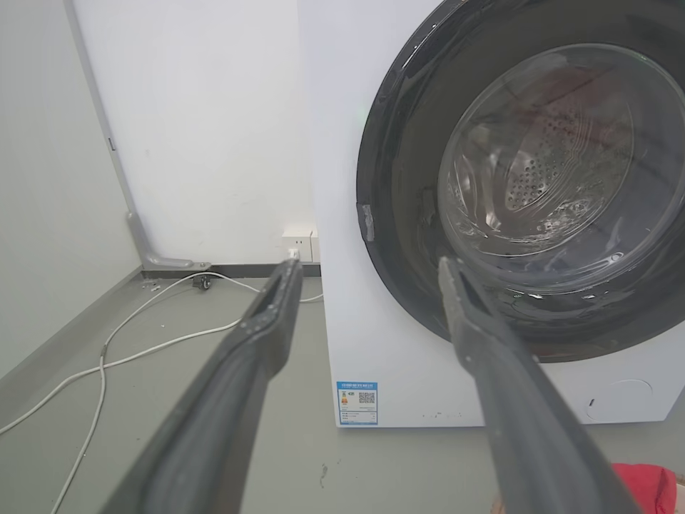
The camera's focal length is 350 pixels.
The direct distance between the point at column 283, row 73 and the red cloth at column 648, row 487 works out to 107.9 cm.
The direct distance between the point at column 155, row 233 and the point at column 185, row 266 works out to 14.5 cm.
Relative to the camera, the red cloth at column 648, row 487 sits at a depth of 38.7 cm.
